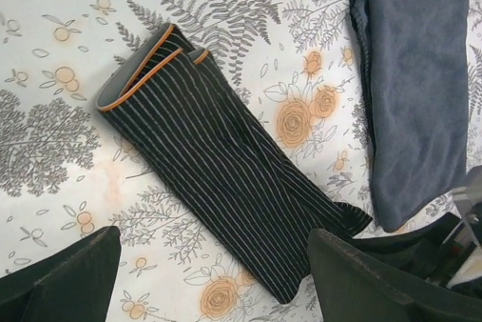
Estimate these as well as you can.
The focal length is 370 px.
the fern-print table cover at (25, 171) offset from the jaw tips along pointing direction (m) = 0.078
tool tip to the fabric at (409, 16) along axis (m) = 0.272
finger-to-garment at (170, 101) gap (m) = 0.129
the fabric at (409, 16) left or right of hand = right
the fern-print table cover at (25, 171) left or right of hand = left
